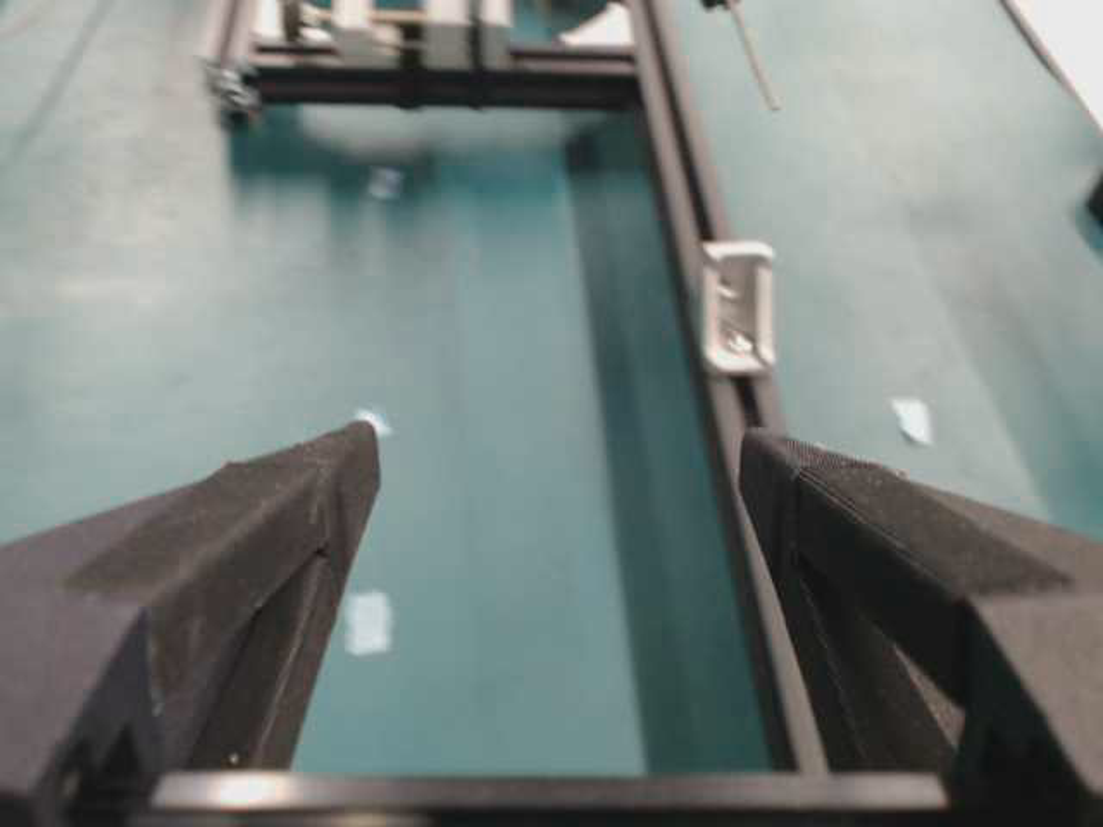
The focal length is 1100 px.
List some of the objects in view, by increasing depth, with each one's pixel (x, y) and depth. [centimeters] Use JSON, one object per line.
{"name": "white paper piece", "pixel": [369, 617], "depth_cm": 30.1}
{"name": "silver metal bracket", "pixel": [736, 324], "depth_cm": 33.1}
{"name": "white paper piece", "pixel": [914, 416], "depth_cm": 36.5}
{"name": "silver metal bracket", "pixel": [236, 100], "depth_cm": 43.1}
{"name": "white paper piece", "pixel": [612, 26], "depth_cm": 45.7}

